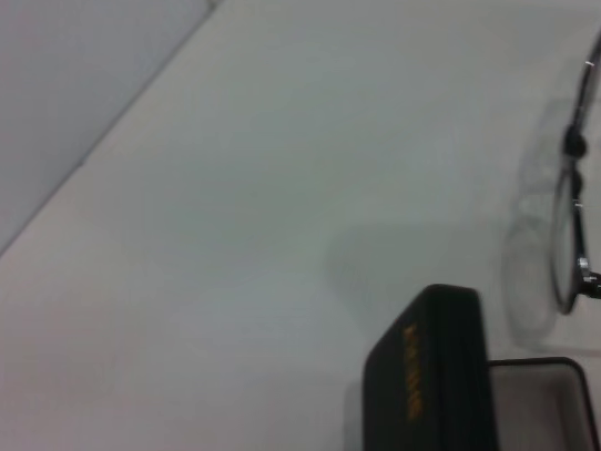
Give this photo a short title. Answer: Glasses and dark case on pale surface
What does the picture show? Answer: A slightly blurry view of a pale, smooth surface with part of a pair of glasses at the right and a dark, open-looking case with gold-coloured lettering near the bottom.
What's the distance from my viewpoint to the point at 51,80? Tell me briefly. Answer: Looks like 34.3cm.
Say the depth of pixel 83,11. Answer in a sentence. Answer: It's roughly 34.6cm from the lens.
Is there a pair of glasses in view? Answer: Yes, a pair of glasses is partly visible at the right edge.
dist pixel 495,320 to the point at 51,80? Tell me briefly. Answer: ~24.3cm
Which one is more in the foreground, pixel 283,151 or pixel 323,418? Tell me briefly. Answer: Pixel 323,418, I think.
